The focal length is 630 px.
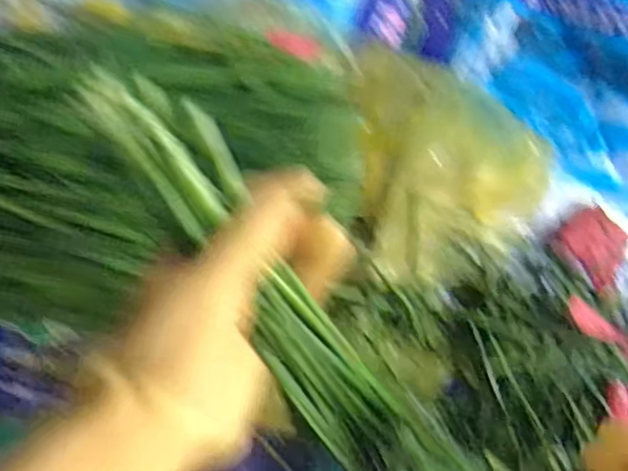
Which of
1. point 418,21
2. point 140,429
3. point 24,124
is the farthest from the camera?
point 418,21

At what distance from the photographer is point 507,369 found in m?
0.549

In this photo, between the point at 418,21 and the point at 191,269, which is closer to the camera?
the point at 191,269

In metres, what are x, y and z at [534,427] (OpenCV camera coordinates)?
(0.188, 0.164, 0.541)

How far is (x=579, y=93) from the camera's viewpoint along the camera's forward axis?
2.056ft

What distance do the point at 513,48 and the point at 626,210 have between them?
7.56 inches

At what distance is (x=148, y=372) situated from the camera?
0.273 meters

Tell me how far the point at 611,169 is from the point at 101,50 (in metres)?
0.486

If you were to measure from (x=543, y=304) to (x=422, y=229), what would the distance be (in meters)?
0.131

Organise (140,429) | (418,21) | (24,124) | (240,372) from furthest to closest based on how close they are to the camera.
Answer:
(418,21), (24,124), (240,372), (140,429)

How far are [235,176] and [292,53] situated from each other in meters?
0.279

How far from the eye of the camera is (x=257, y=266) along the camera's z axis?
30.4cm

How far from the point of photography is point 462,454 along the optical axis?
539 millimetres

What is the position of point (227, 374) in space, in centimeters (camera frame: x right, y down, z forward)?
(-4.0, 6.5, 29.7)

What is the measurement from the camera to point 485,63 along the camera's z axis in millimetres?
609

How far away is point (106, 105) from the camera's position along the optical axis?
0.279 metres

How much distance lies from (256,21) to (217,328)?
1.169 feet

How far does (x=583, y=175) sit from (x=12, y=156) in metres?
0.517

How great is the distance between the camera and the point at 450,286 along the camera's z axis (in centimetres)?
57.2

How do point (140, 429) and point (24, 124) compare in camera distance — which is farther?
point (24, 124)

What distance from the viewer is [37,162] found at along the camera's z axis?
521 millimetres

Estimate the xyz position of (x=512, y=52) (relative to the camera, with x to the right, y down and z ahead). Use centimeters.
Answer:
(19.5, -17.9, 61.9)

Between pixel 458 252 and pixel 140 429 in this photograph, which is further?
pixel 458 252
